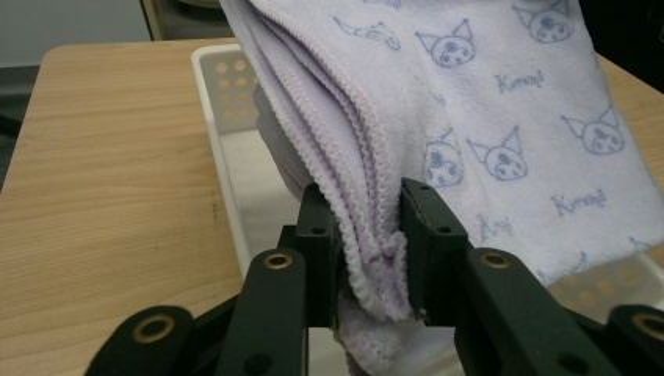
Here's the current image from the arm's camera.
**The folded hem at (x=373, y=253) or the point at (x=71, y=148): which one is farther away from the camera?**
The point at (x=71, y=148) is the farther one.

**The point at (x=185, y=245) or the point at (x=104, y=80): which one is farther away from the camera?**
The point at (x=104, y=80) is the farther one.

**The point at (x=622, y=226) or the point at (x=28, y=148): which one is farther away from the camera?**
The point at (x=28, y=148) is the farther one.

